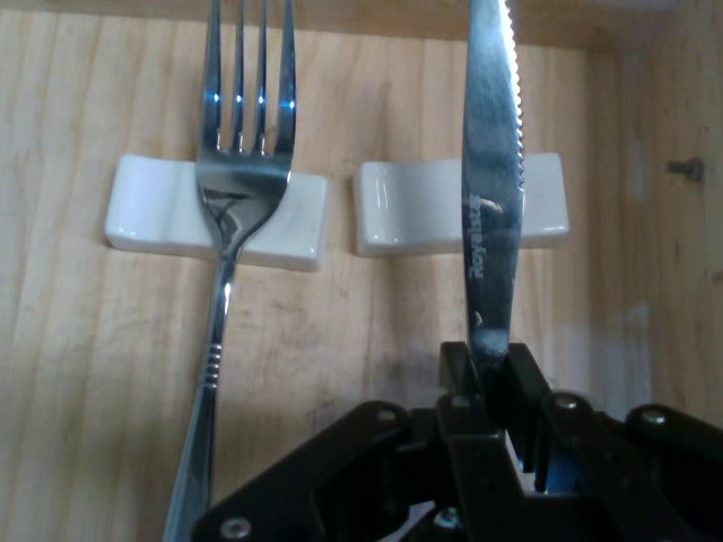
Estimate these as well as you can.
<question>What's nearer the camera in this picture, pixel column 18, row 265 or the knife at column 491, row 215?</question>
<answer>the knife at column 491, row 215</answer>
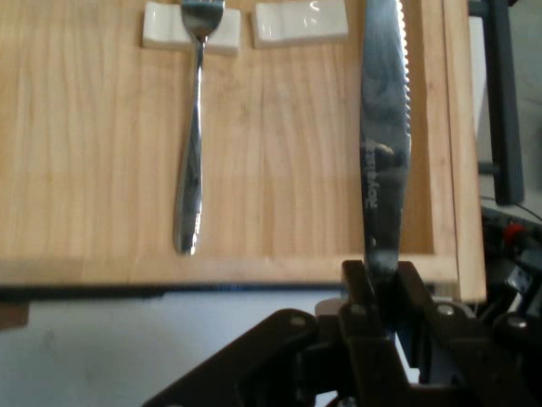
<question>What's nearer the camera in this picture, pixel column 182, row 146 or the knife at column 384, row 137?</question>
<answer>the knife at column 384, row 137</answer>
